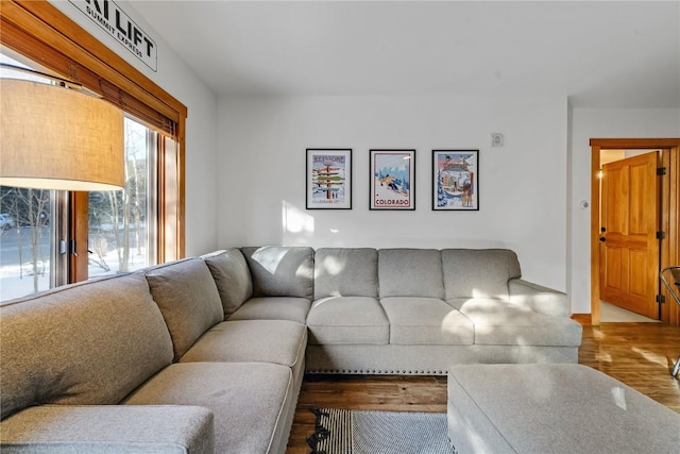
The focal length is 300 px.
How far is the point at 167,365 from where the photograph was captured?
140cm

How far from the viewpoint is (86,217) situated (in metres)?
1.63

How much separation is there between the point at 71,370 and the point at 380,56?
2.63 meters

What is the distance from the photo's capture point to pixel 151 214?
2.34 metres

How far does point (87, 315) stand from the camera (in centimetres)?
107

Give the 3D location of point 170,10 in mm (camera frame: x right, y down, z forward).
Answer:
(-1060, -1355, 1894)

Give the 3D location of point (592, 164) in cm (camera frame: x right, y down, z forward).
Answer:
(289, -72, 346)

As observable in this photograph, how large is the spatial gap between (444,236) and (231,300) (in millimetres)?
2214

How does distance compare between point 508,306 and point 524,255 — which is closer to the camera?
point 508,306

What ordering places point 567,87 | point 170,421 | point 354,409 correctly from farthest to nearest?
point 567,87
point 354,409
point 170,421

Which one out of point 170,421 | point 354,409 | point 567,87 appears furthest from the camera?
point 567,87

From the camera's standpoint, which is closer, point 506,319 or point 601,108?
point 506,319

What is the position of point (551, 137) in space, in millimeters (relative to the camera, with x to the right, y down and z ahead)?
(2243, -945, 3205)

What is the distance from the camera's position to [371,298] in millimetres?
2666

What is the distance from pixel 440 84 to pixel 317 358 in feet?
8.86

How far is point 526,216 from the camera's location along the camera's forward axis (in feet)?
10.6

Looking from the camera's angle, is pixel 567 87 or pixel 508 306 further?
pixel 567 87

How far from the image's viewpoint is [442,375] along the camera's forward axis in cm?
222

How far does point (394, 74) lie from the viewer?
2732 millimetres

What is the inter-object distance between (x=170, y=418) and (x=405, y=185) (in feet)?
9.27

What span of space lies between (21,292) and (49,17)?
1.23m

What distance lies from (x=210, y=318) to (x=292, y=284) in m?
0.94

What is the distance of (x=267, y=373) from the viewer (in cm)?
132
